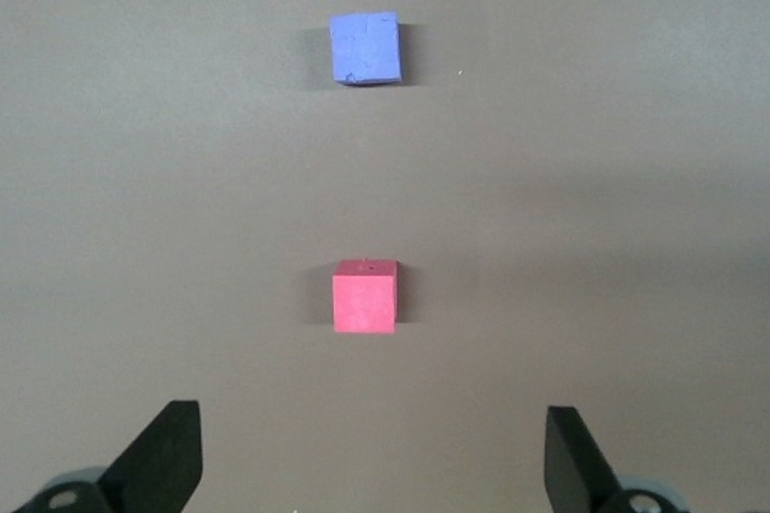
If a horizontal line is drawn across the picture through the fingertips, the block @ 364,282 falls above it.
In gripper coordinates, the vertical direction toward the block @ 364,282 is down.
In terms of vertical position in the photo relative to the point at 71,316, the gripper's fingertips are further down.
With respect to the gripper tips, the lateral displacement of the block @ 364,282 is 3.6 centimeters to the left.
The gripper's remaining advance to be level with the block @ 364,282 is 40.6 centimeters.
